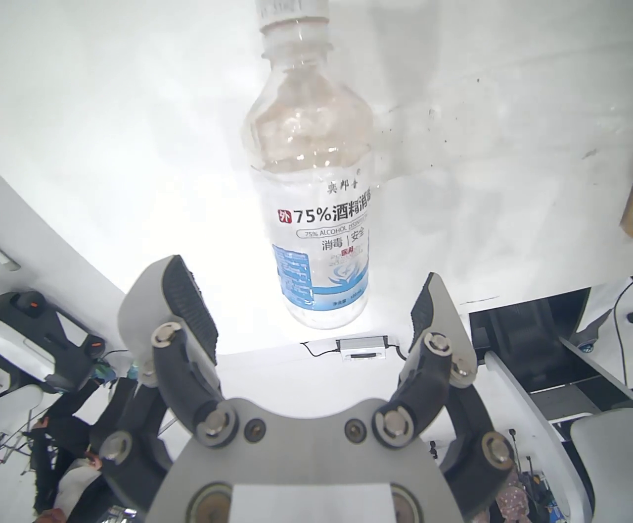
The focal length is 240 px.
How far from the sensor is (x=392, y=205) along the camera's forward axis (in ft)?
0.572

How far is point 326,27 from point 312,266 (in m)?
0.106

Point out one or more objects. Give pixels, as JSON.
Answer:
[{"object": "clear plastic bottle", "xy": [317, 208]}]

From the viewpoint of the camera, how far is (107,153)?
0.522ft

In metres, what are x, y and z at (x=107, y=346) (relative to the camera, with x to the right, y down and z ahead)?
(-1.389, 0.574, 1.556)

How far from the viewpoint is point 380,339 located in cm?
128.9

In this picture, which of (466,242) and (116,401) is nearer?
(466,242)

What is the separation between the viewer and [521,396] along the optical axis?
58.9 cm

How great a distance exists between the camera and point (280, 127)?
99 millimetres

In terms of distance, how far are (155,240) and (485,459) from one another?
0.823 feet

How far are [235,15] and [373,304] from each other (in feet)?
0.788

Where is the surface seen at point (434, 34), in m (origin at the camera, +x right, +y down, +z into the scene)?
(0.065, -0.117, 0.112)

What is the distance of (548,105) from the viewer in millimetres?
125

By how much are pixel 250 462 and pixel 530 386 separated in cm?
98.0

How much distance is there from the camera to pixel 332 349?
1.401 metres

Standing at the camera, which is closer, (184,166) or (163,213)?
(184,166)

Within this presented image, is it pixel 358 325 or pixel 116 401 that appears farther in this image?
pixel 116 401

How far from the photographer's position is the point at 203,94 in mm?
135
